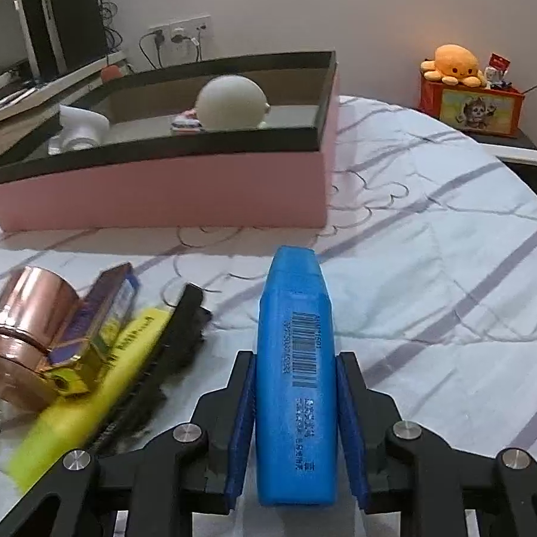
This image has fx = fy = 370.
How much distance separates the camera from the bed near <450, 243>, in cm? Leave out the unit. 18
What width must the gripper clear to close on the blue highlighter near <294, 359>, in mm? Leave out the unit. 24
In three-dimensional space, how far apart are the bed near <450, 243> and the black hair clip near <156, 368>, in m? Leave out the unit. 0.16
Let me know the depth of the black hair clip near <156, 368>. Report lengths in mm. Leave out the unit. 129
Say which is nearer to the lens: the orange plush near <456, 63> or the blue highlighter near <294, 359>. blue highlighter
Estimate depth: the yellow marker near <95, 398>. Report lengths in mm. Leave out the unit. 122
